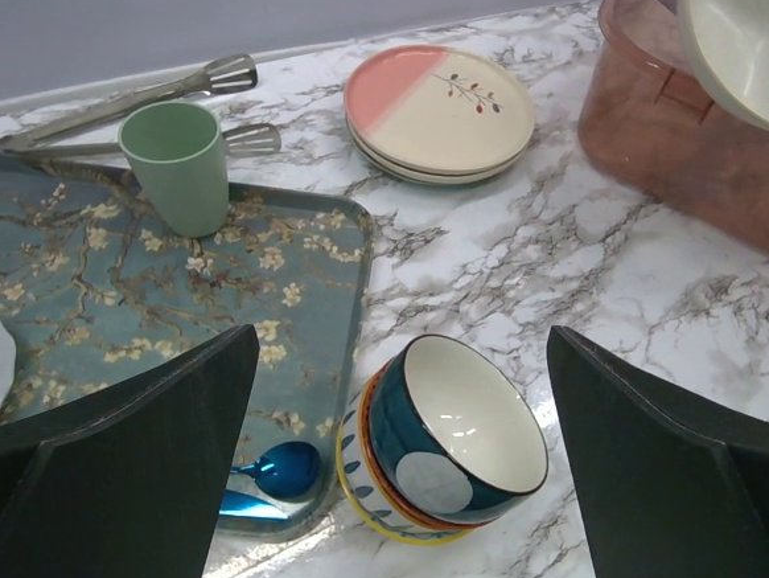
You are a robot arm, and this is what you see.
Query: distance camera the bowl @ (453,446)
Result: That's 26.9 cm.
Query: Tell me whether the blue spoon @ (268,472) is left or right of the end effector.
Result: The blue spoon @ (268,472)? left.
Query: How big is the sideways gap from the hand to the bowl @ (453,446), and which way?
Result: 2.2 cm to the right to line up with the bowl @ (453,446).
Query: How far must the end effector move forward until its tips are level with the blue spoon @ (268,472)?
Result: Around 4.4 cm to go.
